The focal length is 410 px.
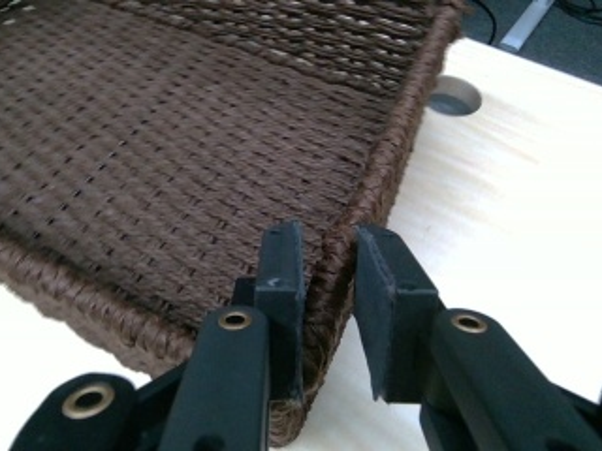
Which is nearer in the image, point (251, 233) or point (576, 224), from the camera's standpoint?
point (251, 233)

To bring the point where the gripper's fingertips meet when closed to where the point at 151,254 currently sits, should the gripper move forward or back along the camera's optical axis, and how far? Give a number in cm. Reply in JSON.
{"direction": "forward", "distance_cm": 10.1}

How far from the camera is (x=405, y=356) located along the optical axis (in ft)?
0.26

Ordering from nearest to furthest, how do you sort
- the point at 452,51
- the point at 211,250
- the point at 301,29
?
the point at 211,250
the point at 301,29
the point at 452,51

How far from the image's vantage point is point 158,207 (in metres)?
0.23

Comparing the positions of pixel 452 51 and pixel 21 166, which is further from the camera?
pixel 452 51

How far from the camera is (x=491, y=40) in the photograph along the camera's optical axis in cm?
149.5

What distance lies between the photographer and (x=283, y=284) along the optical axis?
0.08m

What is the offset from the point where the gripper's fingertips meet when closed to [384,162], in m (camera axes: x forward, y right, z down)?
(0.054, 0.029, -0.032)

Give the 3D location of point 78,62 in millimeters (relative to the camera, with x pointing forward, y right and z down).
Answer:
(306, -171, -125)

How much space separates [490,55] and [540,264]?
210 millimetres

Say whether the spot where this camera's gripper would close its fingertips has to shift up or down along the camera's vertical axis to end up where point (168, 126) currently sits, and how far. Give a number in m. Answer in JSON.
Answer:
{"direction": "up", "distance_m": 0.072}

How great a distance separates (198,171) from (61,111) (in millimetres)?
114

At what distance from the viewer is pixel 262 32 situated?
313mm

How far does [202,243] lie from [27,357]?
10.8 cm

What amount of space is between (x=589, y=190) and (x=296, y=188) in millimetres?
202

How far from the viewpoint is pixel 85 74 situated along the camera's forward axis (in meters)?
0.30

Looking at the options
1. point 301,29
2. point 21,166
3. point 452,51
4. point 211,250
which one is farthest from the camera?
point 452,51

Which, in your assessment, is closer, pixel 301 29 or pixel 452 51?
pixel 301 29

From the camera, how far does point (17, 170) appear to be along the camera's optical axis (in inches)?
9.53

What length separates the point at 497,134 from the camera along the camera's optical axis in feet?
1.02

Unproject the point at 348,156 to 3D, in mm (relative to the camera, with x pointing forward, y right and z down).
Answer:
(261, 30, -44)

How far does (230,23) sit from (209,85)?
64 mm

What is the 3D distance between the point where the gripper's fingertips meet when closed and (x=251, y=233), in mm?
116

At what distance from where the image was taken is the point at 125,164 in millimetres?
249

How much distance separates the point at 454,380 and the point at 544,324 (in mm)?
201

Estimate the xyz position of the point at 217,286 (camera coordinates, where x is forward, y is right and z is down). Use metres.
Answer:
(0.205, -0.042, 0.031)
